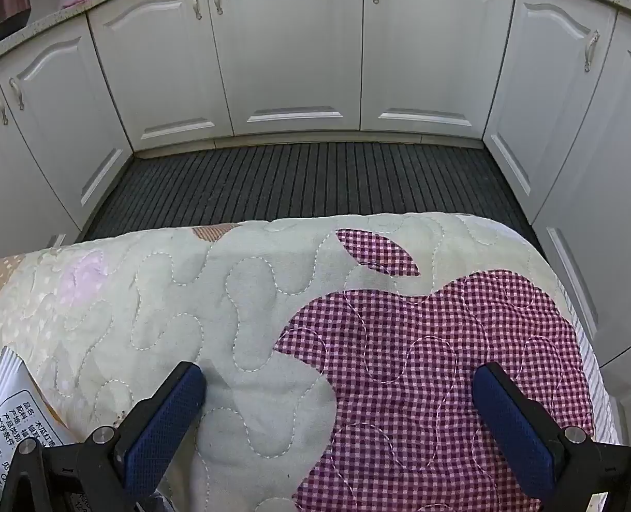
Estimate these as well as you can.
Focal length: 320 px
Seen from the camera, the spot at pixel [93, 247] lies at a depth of 156 mm.
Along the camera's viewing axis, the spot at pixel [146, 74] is 879 mm out.
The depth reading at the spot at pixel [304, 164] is 1049 mm.
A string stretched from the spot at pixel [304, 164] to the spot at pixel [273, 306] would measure 982 mm.
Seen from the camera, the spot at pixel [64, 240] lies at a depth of 781 mm.
